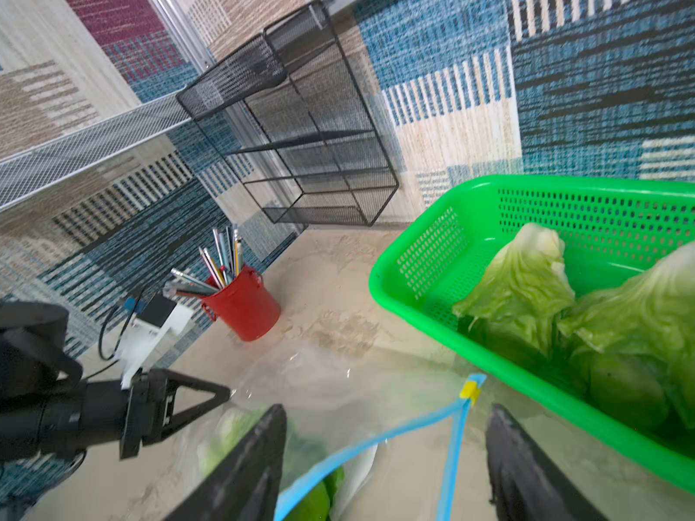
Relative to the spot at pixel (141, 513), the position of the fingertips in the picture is higher.
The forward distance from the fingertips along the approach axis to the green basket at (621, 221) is 10.5 inches.
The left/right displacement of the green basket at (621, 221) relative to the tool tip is 10.8 inches to the right.
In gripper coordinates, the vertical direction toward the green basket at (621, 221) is down.
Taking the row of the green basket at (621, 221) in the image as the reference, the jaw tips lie below it.
